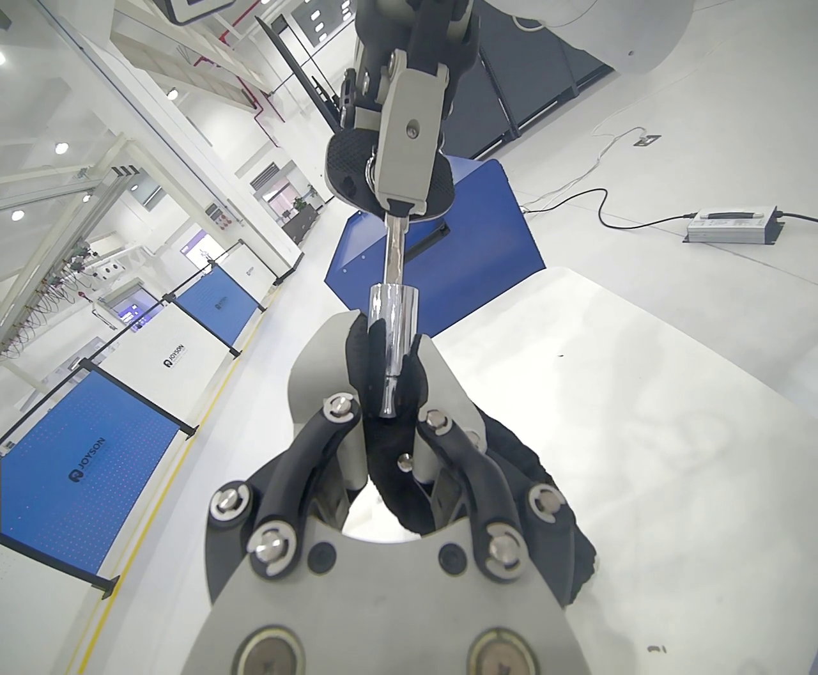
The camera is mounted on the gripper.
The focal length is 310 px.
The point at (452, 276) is 7 cm above the table.
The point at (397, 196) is 33 cm above the table.
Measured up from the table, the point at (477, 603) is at 28 cm.
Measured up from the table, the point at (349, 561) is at 29 cm.
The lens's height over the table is 34 cm.
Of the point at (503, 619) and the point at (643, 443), the point at (503, 619) is higher.
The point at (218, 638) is 30 cm above the table.
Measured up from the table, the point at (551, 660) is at 27 cm.
